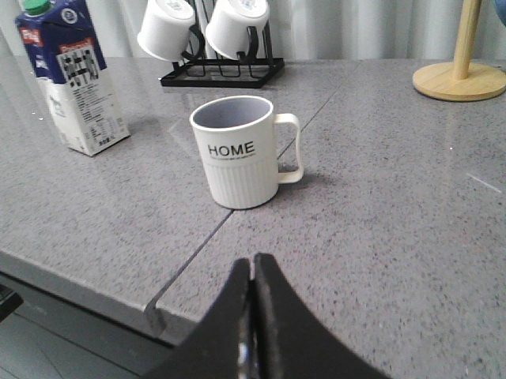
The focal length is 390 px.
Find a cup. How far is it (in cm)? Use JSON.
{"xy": [234, 133], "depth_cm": 34.7}
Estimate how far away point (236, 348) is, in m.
0.069
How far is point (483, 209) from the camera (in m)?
0.353
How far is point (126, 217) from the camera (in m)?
0.427
